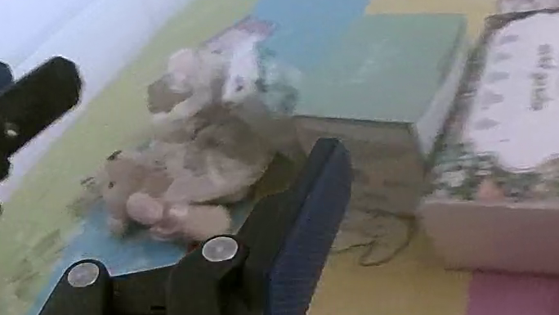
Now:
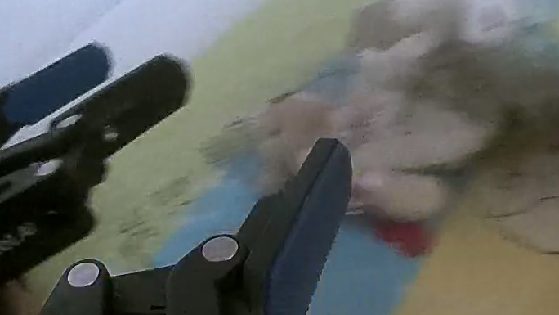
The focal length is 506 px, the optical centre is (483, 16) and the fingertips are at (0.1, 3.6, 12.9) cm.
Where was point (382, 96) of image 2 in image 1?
[167, 147]
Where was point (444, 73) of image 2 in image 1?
[219, 127]
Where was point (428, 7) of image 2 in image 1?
[195, 78]
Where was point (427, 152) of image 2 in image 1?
[212, 188]
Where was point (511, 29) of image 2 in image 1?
[251, 89]
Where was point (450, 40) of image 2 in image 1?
[214, 101]
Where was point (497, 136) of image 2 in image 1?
[262, 172]
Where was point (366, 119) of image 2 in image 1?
[167, 166]
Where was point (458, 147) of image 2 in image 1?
[234, 183]
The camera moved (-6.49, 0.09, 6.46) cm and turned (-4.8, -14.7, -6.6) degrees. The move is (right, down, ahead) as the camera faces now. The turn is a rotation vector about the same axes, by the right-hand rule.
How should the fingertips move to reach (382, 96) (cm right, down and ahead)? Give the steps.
Match in image 1: (167, 147)
Lens distortion: too large to triangulate
Depth by eye ≈ 19.8 cm
Right of the camera = (x - centre x) · depth / focal length = (382 - 483) · 19.8 / 506 = -4.0 cm
Down from the camera = (y - centre y) · depth / focal length = (96 - 16) · 19.8 / 506 = 3.1 cm
Offset = (right, down, depth) - fingertips = (-4.0, 3.1, 19.8) - (0.1, 3.6, 12.9) = (-4.1, -0.5, 6.9) cm
Between the fingers? no
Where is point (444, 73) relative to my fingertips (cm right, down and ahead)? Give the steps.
Match in image 1: (219, 127)
Lens distortion: too large to triangulate
Depth by eye ≈ 20.0 cm
Right of the camera = (x - centre x) · depth / focal length = (444 - 483) · 20.0 / 506 = -1.5 cm
Down from the camera = (y - centre y) · depth / focal length = (73 - 16) · 20.0 / 506 = 2.3 cm
Offset = (right, down, depth) - fingertips = (-1.5, 2.3, 20.0) - (0.1, 3.6, 12.9) = (-1.6, -1.3, 7.1) cm
Between the fingers? no
